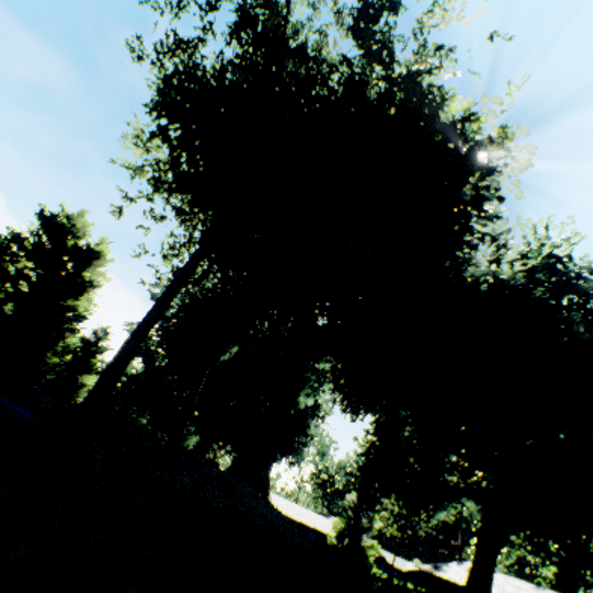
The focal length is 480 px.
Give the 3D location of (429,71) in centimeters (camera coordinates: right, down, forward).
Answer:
(502, -850, 1898)

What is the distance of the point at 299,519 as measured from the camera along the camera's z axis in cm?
7251

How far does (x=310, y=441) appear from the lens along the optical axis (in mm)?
55656

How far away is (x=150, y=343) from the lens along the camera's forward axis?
59273 millimetres

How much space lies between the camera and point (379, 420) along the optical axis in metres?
41.2

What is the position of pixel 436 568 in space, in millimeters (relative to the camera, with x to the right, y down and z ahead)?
(12209, 23722, 41285)

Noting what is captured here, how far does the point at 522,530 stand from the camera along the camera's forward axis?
3438 cm

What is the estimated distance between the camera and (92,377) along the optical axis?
58336 millimetres

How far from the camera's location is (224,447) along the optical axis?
2471 inches

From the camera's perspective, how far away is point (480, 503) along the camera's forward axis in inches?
1357

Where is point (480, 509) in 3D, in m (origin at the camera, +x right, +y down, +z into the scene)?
(13.77, 15.99, 35.83)

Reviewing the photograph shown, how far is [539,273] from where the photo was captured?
2673 centimetres

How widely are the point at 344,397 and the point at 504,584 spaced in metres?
20.9
